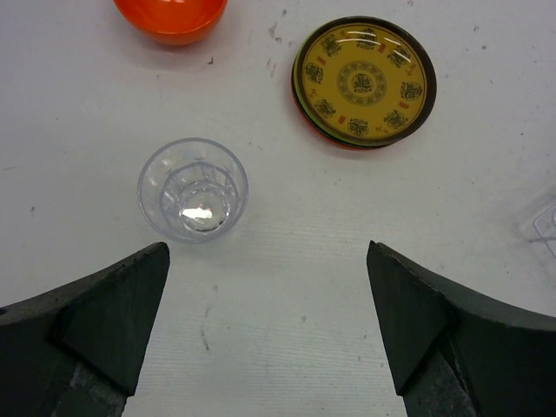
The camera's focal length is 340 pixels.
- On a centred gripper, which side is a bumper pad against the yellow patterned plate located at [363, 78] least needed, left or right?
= left
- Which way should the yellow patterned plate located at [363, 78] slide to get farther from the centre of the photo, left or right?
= right
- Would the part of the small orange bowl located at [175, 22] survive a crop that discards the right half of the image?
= yes
